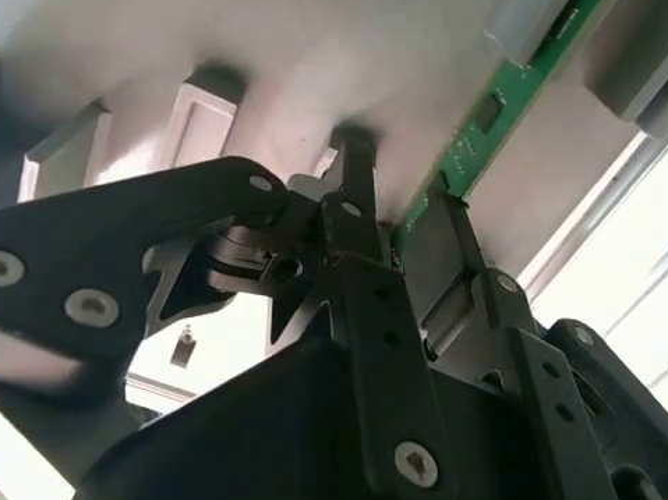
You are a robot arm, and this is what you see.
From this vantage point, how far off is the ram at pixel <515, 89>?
About 15.0 centimetres.
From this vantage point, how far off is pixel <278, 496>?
About 6.4 centimetres.
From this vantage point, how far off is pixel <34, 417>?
About 6.9 centimetres.
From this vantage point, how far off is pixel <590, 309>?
About 22.6 centimetres.
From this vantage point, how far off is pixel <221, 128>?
About 17.2 centimetres.
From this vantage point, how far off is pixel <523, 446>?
About 8.0 centimetres.
